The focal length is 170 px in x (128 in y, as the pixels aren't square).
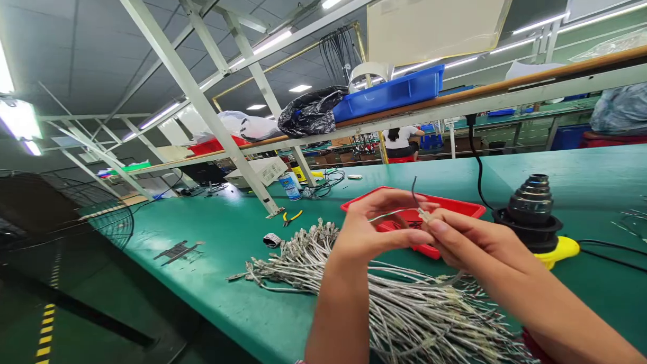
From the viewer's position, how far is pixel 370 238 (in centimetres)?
14.6

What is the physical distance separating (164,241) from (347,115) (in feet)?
4.226

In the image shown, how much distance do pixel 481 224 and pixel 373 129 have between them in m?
0.358

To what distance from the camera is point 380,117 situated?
375 millimetres

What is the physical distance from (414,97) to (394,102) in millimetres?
38

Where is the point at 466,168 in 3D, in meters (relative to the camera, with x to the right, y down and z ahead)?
(0.919, -0.117, 0.985)

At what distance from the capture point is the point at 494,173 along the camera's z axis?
767mm

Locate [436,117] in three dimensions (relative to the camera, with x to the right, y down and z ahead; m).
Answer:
(0.242, -0.183, 0.329)

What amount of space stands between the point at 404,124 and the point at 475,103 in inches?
5.05

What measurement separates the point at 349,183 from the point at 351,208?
3.022 ft

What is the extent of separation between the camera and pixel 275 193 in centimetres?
134.0

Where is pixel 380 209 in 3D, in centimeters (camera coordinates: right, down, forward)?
(6.9, 4.3, 19.3)

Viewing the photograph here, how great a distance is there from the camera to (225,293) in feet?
1.527

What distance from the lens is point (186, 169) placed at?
2.023m

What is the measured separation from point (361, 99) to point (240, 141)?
1.824 feet

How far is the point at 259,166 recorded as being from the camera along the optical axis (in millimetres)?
1520

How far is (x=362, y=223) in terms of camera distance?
16.6 cm

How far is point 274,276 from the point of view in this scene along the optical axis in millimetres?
458
